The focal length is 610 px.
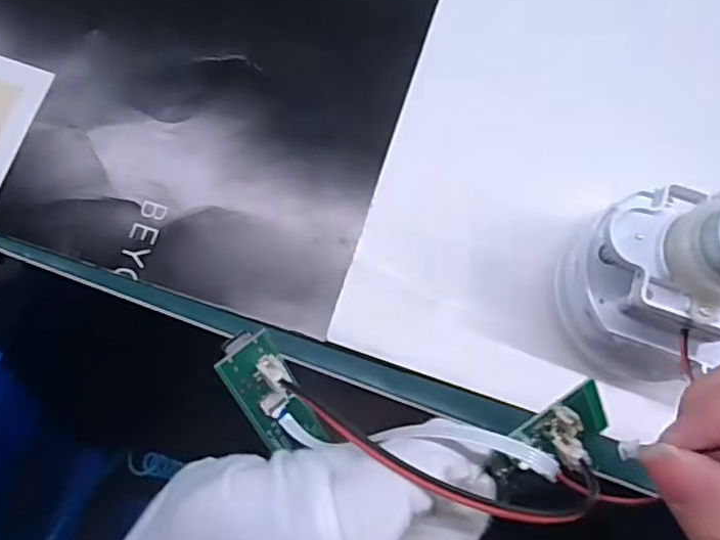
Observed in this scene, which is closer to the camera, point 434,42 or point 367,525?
point 367,525

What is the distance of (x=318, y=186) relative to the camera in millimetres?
264

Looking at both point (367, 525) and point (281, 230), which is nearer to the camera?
point (367, 525)

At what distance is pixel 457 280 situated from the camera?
256 mm

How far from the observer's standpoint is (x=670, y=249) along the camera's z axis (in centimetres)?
19.6

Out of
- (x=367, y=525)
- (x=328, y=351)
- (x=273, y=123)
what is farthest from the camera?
(x=273, y=123)

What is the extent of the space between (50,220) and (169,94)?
75 millimetres

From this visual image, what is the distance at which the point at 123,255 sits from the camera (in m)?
0.254

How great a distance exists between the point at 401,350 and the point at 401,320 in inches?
0.47

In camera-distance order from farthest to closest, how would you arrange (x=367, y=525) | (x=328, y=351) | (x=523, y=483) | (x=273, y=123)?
(x=273, y=123) > (x=328, y=351) > (x=523, y=483) > (x=367, y=525)

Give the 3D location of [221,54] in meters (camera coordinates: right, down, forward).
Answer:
(-0.064, -0.099, 0.277)

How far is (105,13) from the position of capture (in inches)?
11.03

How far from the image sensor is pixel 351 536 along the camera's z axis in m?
0.132

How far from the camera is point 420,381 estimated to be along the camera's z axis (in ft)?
0.814

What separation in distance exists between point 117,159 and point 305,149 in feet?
0.267

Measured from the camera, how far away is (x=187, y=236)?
10.22 inches

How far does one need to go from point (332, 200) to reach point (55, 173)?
0.120 meters

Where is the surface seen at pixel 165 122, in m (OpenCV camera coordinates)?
(-0.086, -0.066, 0.268)

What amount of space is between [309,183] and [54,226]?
10.9 cm

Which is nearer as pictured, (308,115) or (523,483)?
(523,483)

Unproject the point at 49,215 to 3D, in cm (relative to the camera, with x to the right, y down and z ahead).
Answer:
(-13.1, -2.3, 25.6)

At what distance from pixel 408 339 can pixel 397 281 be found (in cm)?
2.4

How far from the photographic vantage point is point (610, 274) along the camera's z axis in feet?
0.729
